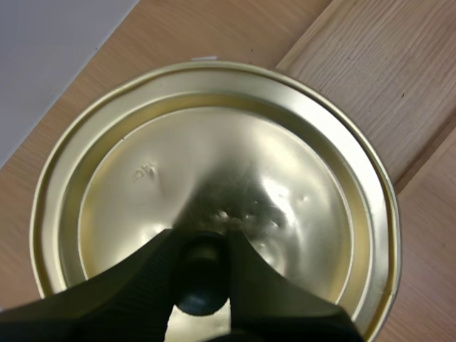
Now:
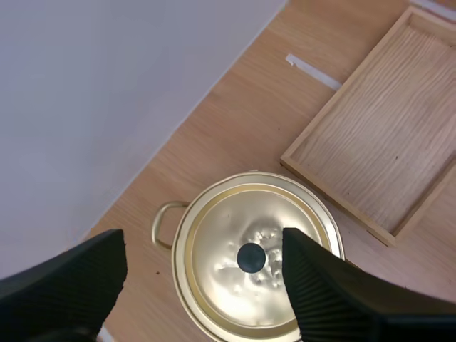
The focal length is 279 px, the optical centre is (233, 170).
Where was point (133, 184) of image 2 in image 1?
[38, 126]
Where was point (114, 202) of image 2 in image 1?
[9, 153]
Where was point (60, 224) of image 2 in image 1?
out of view
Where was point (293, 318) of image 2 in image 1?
hidden
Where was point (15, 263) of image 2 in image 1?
out of view
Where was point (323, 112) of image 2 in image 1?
[317, 25]
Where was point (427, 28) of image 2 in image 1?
out of view
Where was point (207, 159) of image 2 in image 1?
hidden
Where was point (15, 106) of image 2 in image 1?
out of view
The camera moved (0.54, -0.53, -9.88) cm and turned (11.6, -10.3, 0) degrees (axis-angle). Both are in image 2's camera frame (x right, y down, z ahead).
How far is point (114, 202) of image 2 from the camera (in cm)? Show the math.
Same point in image 1: (9, 153)
Lens distortion: small
With the camera's turn undone = (9, 153) rotated by (-11.6, 10.3, 0) degrees = (80, 209)
Parallax in x = 80 − 114 = -34 px
Pixels from centre = 80 − 233 = -153 px
Depth = (focal length × move right − pixels from centre × move ahead) ÷ parallax = (279 × 0.54 − (-153) × (-9.88)) ÷ (-34) = (150.66 − 1511.64) ÷ (-34) = -1360.98 ÷ (-34) = 40.0 cm
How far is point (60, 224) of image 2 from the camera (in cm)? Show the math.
Same point in image 1: out of view, so can't triangulate
Depth by eye ≈ 33.5 cm
